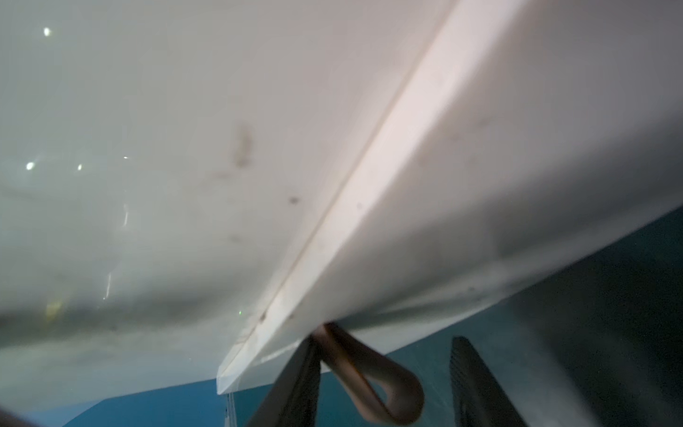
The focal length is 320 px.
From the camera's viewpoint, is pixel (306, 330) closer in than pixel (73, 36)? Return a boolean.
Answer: False
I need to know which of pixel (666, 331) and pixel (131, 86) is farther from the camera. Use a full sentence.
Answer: Between pixel (131, 86) and pixel (666, 331), the one that lies farther from the camera is pixel (666, 331).
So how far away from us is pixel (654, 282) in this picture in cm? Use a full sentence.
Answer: Pixel (654, 282) sits 6.7 centimeters from the camera.
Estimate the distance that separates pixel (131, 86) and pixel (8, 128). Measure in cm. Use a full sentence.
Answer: Pixel (131, 86) and pixel (8, 128) are 1.3 centimeters apart.
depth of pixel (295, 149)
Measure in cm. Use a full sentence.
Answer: Measured from the camera, pixel (295, 149) is 3.9 centimeters away.
